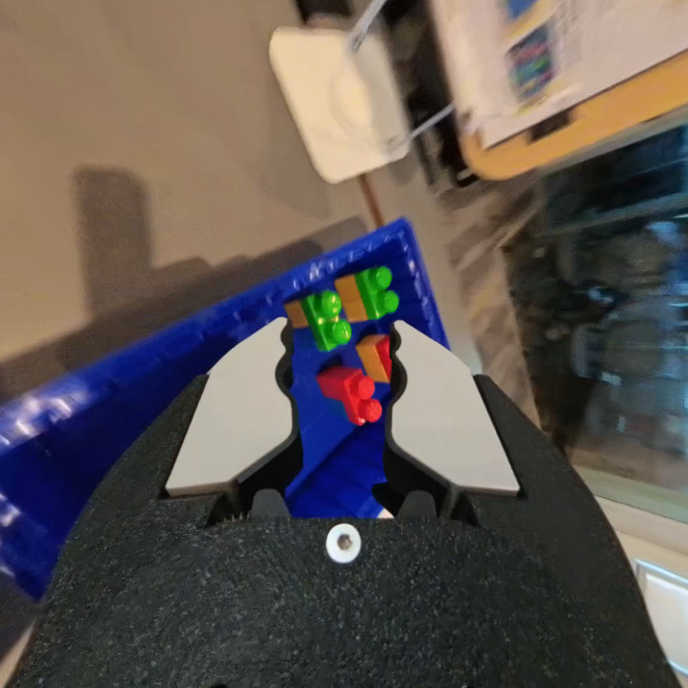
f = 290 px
Tell me how far into the scene pixel <45, 343> sits, measured from the camera.
Roughly 22.7 centimetres

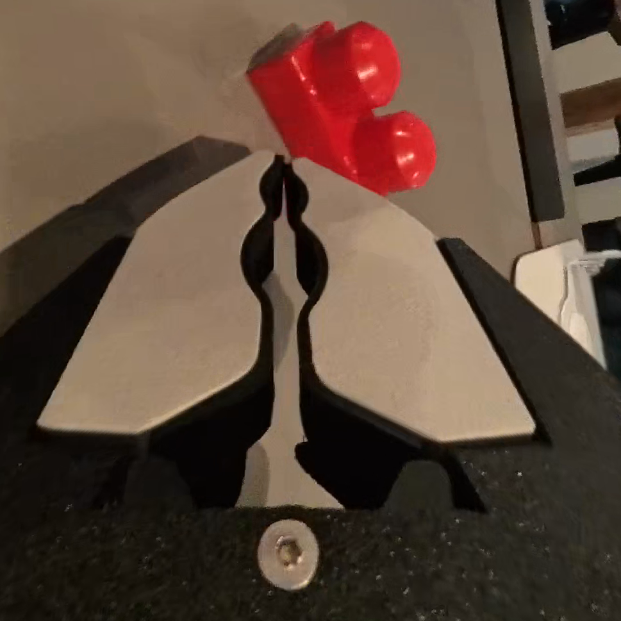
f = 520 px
Tell me how far into the scene pixel <2, 29> sits, measured from the camera.
Roughly 9.7 centimetres

